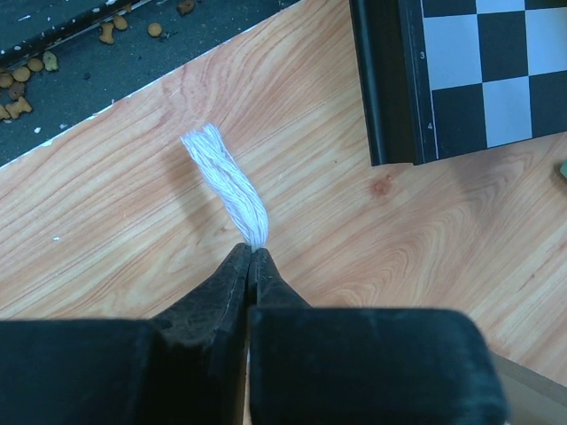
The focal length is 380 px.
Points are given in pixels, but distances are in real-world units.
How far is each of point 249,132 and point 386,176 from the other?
0.091 meters

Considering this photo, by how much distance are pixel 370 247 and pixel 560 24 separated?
0.558 feet

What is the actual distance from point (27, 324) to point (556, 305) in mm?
374

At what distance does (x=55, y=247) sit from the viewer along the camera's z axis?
0.553ft

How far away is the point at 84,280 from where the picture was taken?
175 millimetres

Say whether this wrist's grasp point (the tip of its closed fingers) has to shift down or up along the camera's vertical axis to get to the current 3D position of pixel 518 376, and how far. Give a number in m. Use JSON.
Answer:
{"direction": "down", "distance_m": 0.085}

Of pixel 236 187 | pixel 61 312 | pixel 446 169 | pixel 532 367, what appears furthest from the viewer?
pixel 532 367

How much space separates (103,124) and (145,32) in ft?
0.190

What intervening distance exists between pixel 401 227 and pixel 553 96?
11.7 cm

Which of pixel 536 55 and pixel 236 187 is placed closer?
pixel 236 187

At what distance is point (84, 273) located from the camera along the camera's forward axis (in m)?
0.175

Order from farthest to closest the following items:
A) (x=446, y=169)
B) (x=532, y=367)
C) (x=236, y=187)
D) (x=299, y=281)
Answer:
1. (x=532, y=367)
2. (x=446, y=169)
3. (x=299, y=281)
4. (x=236, y=187)

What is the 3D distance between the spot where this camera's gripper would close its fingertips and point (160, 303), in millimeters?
71

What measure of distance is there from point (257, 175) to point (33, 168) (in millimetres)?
105

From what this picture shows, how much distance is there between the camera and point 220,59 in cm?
18.9

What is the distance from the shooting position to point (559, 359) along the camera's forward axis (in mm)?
320

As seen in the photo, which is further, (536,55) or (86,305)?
(536,55)

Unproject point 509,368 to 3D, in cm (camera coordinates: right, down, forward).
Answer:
(14.5, 10.0, 24.9)

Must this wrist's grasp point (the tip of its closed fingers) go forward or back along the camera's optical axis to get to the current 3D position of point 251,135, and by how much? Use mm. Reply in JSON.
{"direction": "forward", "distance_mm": 51}

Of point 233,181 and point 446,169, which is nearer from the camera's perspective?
point 233,181

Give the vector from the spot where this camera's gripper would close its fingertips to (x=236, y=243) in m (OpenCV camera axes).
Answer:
(-0.013, -0.001, 0.054)

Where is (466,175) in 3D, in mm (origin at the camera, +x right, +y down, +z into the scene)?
(123, -25, 261)

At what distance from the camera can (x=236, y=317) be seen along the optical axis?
86 mm

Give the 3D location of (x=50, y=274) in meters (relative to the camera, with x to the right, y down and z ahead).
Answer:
(-0.107, 0.028, 0.169)

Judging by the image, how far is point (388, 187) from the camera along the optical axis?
237mm

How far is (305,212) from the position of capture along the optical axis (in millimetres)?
217

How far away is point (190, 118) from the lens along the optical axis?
0.187 metres
